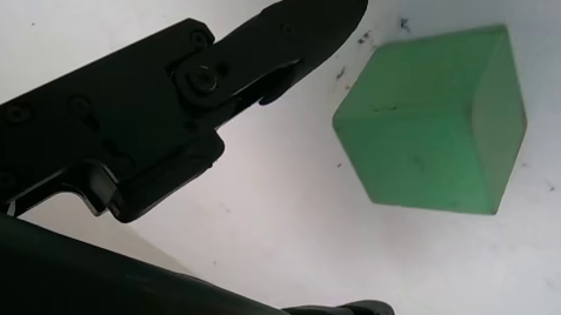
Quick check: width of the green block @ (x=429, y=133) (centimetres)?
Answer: 7.1 cm
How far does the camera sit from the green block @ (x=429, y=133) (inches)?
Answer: 5.8 in
